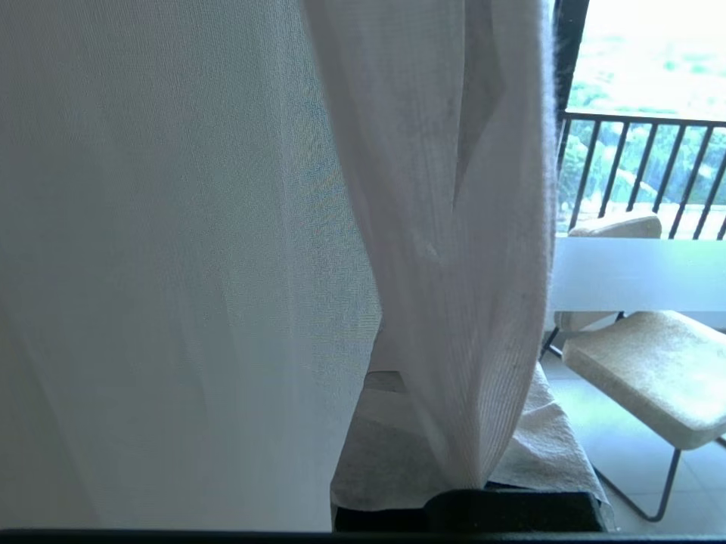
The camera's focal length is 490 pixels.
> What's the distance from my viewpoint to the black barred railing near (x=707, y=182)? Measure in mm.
Roughly 1986 mm
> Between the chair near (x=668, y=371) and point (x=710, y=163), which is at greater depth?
Point (x=710, y=163)
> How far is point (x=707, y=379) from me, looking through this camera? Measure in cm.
Roughly 148 cm
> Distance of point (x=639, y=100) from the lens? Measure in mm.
Roughly 1881 mm
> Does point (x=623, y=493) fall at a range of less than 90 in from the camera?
Yes
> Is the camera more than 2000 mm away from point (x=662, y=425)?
No
